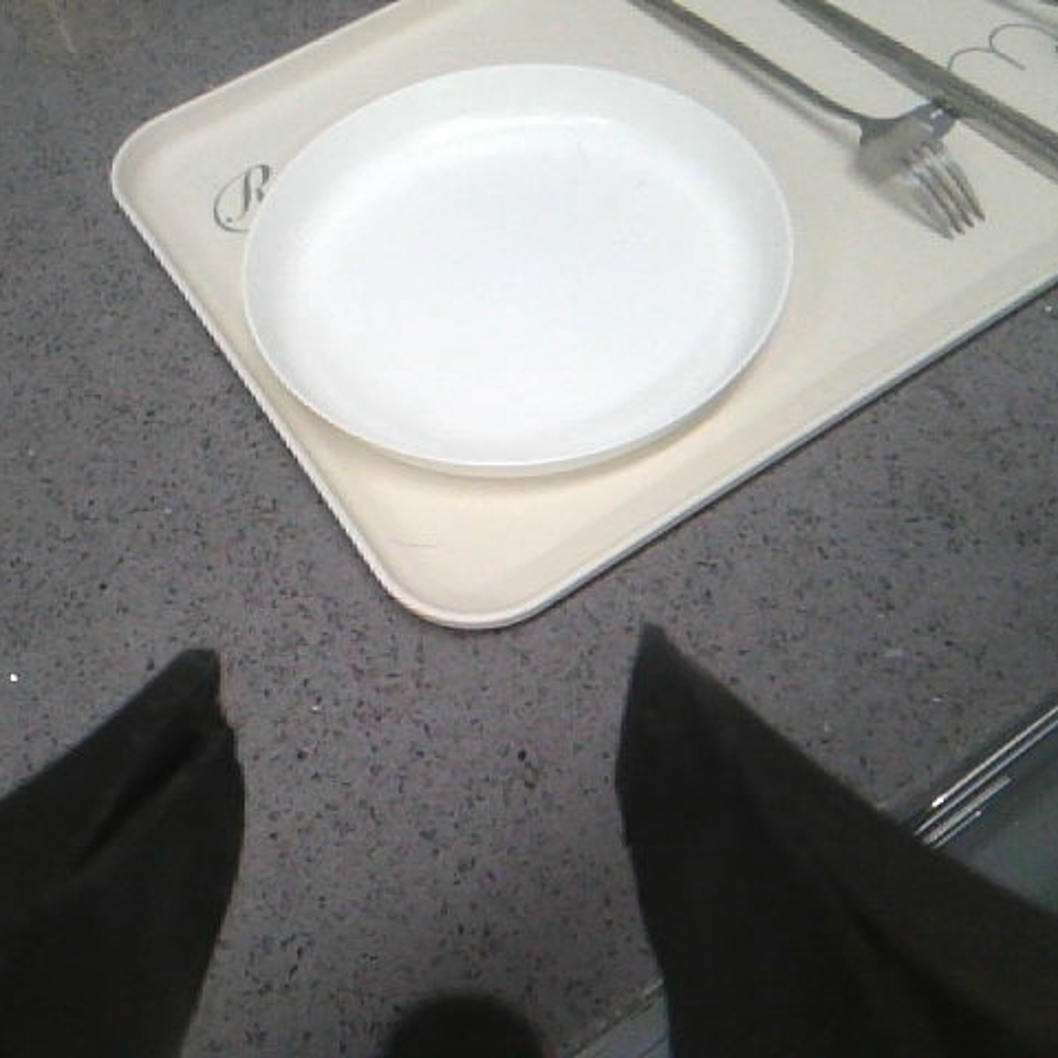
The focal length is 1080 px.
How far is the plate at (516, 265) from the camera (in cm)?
36.1
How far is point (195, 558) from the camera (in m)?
0.334
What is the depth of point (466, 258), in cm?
38.6
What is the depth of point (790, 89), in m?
0.417
